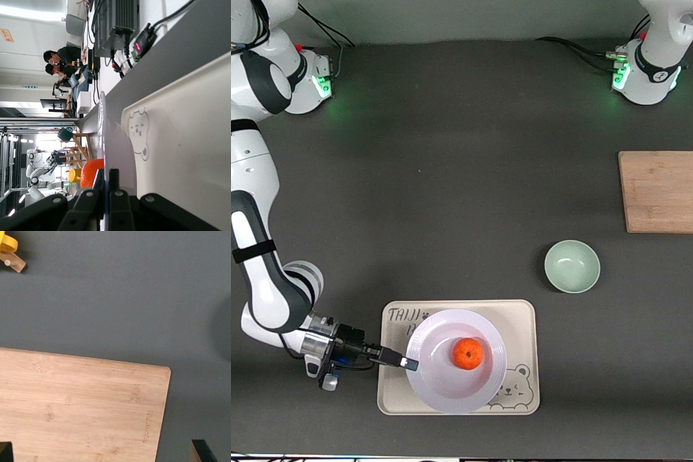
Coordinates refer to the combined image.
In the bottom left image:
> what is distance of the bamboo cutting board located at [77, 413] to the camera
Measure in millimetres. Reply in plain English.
Along the camera's viewing axis, the bamboo cutting board located at [77, 413] is 572 millimetres out.
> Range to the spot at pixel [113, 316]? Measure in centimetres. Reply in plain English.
Looking through the camera, the spot at pixel [113, 316] is about 54.6 centimetres away.
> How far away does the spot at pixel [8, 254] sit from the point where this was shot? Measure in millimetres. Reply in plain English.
The distance from the camera to the spot at pixel [8, 254] is 489 millimetres.
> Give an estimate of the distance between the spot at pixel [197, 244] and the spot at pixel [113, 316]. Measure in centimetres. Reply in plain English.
The spot at pixel [197, 244] and the spot at pixel [113, 316] sit about 19.2 centimetres from each other.
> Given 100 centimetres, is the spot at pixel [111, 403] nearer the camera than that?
yep
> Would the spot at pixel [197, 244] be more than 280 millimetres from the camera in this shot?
yep
